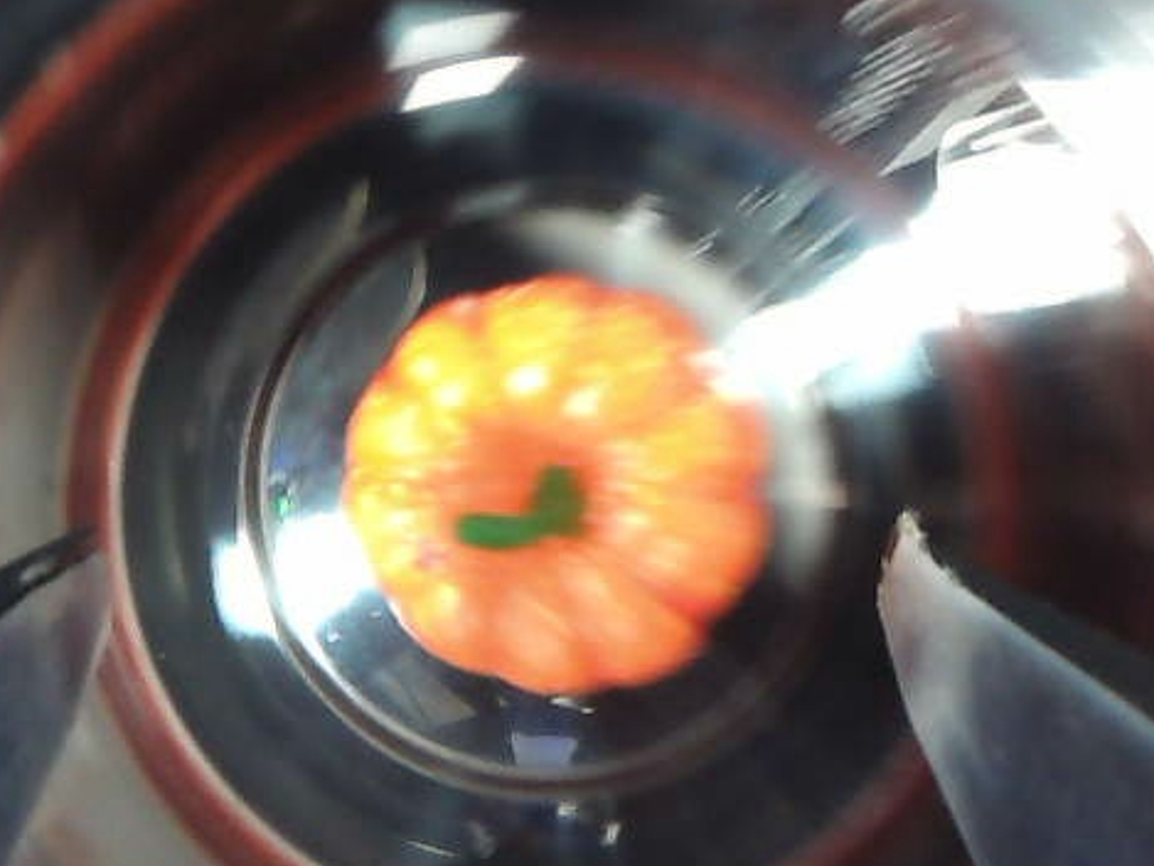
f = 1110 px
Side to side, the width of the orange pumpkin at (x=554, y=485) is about 7.1 centimetres.
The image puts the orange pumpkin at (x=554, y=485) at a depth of 18.6 centimetres.
